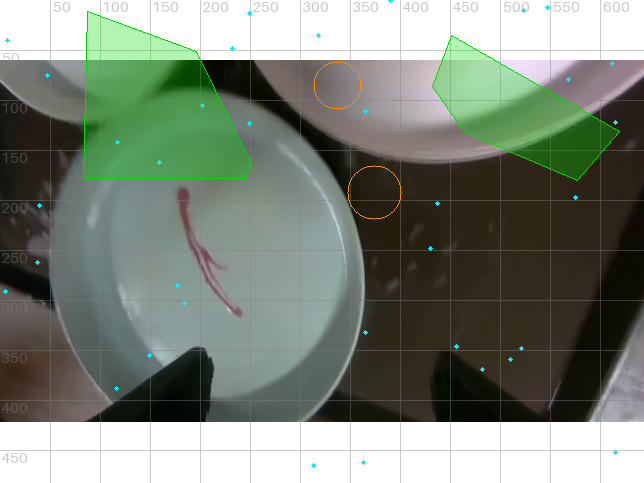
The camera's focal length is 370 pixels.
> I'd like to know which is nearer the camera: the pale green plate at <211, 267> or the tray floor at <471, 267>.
the tray floor
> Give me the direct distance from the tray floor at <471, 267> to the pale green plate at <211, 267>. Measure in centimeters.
approx. 14.2 centimetres
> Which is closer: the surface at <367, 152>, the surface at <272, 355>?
the surface at <367, 152>
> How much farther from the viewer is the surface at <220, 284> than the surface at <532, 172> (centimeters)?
approx. 5.4 centimetres
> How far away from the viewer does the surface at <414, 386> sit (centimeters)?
approx. 19.5 centimetres
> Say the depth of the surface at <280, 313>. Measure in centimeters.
approx. 20.6 centimetres
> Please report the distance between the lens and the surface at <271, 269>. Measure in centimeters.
approx. 20.4 centimetres
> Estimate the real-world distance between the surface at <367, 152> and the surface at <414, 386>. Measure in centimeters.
approx. 12.4 centimetres
